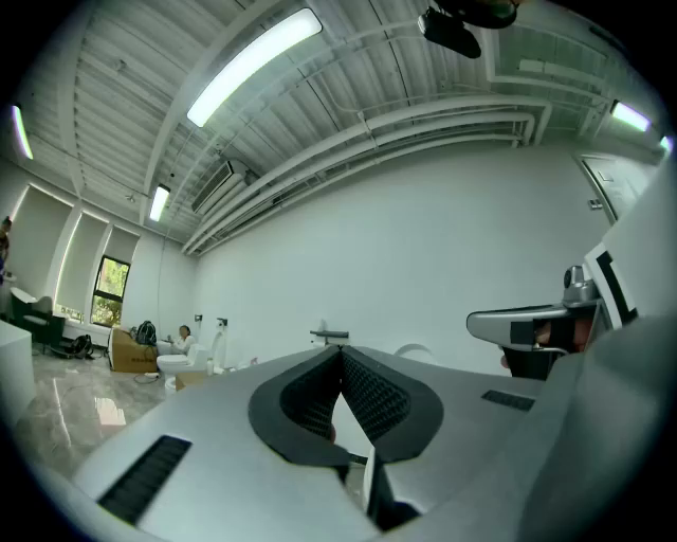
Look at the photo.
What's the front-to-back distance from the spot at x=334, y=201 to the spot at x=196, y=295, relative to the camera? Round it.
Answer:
About 128 cm
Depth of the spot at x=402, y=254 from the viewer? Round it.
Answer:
About 124 cm
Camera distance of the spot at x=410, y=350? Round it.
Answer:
About 93 cm
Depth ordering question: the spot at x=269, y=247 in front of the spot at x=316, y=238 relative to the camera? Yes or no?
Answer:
No
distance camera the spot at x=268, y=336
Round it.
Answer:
About 163 cm
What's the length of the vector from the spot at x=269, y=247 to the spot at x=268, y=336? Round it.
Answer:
About 115 cm
